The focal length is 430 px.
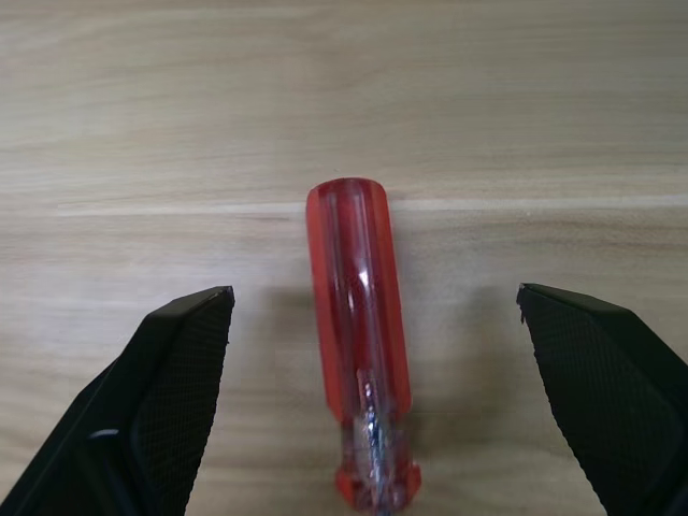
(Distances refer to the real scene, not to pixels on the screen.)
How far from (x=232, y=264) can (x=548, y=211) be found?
0.100 m

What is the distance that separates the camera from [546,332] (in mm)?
91

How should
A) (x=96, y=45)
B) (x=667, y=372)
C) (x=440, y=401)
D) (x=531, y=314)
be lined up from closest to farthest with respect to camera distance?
(x=667, y=372), (x=531, y=314), (x=440, y=401), (x=96, y=45)

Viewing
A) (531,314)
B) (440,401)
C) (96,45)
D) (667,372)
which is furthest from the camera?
(96,45)

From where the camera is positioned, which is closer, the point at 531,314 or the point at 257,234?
the point at 531,314

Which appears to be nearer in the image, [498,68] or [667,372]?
[667,372]

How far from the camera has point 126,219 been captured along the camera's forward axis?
140 millimetres

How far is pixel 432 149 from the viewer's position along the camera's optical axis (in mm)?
135

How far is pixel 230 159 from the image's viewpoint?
140 mm

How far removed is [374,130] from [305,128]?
0.023m

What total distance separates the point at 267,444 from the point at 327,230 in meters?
0.066

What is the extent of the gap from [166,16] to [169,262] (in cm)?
8.9

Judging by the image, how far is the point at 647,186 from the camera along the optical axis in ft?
0.420

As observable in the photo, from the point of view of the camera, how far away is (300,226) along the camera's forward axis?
134 mm

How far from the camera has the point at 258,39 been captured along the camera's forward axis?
0.476 ft

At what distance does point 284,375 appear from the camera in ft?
0.415

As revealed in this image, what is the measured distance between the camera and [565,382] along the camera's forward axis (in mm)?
82

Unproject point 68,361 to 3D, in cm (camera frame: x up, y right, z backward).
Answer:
(-3.3, -9.0, -13.7)

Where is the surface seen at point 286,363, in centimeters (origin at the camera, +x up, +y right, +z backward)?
(-3.1, -1.7, -12.7)

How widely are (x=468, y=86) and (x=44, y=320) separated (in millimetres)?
159

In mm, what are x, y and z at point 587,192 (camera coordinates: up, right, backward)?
(21, 75, -129)

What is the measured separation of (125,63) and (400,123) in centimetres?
10.0

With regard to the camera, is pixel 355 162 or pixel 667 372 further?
pixel 355 162
